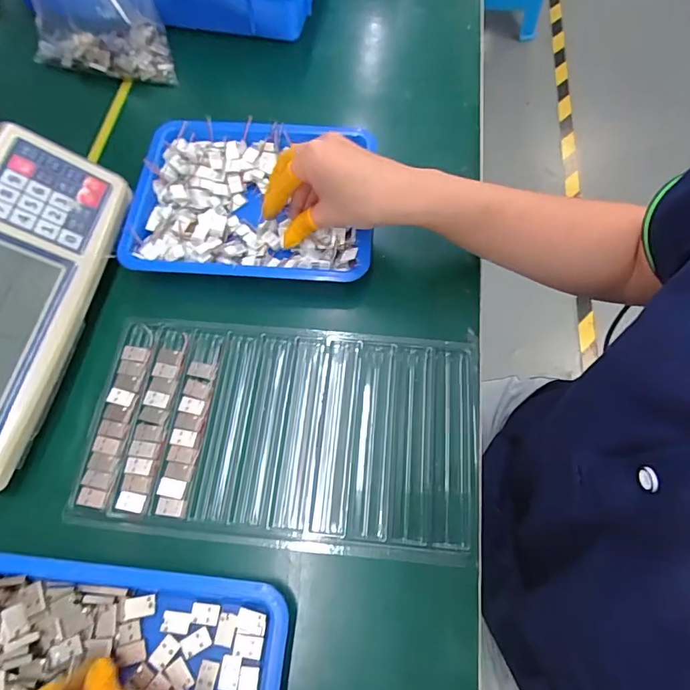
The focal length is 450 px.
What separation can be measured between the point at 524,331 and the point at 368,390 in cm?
97.7

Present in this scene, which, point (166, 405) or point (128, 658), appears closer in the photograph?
point (128, 658)

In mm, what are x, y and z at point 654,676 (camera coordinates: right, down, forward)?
(126, 134, 184)

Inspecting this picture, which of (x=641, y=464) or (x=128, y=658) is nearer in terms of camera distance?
(x=641, y=464)

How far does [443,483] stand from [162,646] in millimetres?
215

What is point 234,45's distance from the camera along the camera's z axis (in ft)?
1.81

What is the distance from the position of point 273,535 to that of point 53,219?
0.998ft

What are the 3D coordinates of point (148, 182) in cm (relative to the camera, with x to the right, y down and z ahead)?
(-18.0, -15.0, 41.6)

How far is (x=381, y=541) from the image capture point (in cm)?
31.3

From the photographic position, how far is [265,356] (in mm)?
374

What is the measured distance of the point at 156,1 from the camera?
1.667 feet

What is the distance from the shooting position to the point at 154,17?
507 mm

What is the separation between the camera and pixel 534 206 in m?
0.35

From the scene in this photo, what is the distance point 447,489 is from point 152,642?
0.725ft

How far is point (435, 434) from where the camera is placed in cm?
35.2

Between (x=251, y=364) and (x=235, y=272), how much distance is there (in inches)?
3.13

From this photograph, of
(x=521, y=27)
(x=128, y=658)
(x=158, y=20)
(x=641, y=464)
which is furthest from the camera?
(x=521, y=27)

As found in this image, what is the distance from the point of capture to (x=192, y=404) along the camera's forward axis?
13.91 inches

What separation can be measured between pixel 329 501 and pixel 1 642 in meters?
0.22

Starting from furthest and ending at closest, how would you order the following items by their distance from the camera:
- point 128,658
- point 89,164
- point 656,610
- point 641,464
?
point 89,164 → point 128,658 → point 641,464 → point 656,610

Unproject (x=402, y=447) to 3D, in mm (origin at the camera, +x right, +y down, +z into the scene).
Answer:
(44, 79, 348)

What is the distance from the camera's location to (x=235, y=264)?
0.39 metres

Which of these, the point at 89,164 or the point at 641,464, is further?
the point at 89,164
